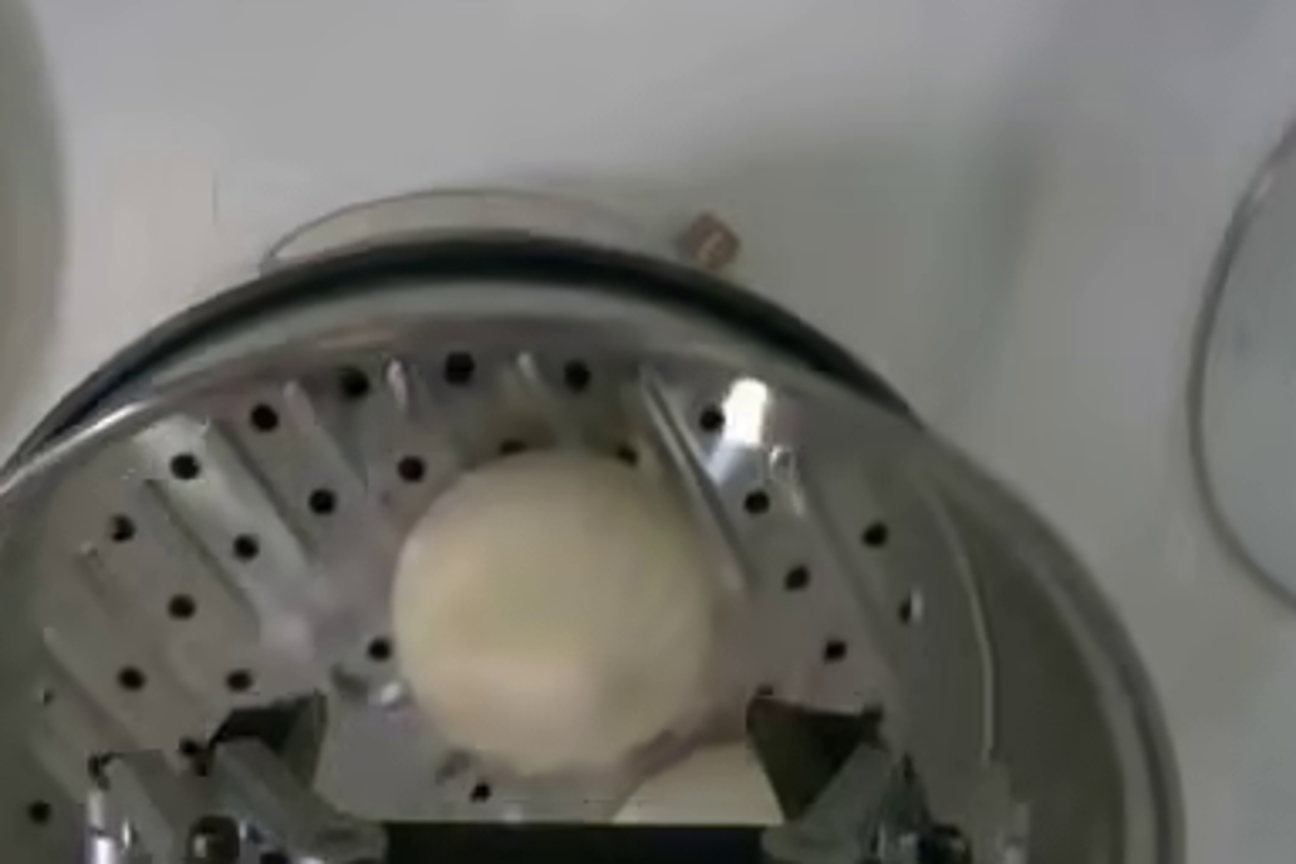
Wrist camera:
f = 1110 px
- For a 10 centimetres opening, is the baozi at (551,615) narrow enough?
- yes
